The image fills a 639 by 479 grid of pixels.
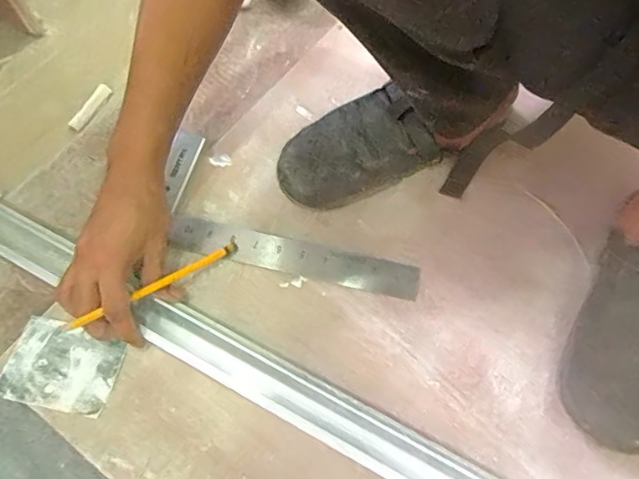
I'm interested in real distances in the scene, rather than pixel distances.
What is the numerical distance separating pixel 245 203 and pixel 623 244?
383 millimetres

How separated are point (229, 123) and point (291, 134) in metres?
0.078

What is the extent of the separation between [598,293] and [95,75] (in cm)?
70.1

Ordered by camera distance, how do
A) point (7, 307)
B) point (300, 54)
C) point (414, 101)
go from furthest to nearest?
point (300, 54), point (7, 307), point (414, 101)

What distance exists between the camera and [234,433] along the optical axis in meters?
0.436

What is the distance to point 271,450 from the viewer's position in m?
0.429

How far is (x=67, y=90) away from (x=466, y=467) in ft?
2.278

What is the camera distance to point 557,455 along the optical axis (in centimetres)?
41.9

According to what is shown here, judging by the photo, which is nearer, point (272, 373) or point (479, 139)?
point (272, 373)

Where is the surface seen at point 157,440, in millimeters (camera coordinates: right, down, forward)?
(-144, 179, 436)

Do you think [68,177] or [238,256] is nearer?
[238,256]

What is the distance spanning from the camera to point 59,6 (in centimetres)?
78.1

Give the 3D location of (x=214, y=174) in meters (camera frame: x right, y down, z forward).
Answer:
(-0.120, -0.075, 0.562)

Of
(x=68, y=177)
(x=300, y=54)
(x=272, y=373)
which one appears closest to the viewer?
(x=272, y=373)

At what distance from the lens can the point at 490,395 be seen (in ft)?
1.452

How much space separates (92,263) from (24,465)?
0.231 meters

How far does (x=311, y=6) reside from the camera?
68.1 cm

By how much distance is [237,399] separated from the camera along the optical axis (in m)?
0.449

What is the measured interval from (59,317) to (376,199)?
1.135 ft

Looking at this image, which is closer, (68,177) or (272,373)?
(272,373)

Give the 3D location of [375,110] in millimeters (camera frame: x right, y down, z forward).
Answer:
(61, -139, 519)

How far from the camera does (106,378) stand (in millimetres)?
459

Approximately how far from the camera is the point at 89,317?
0.432 meters
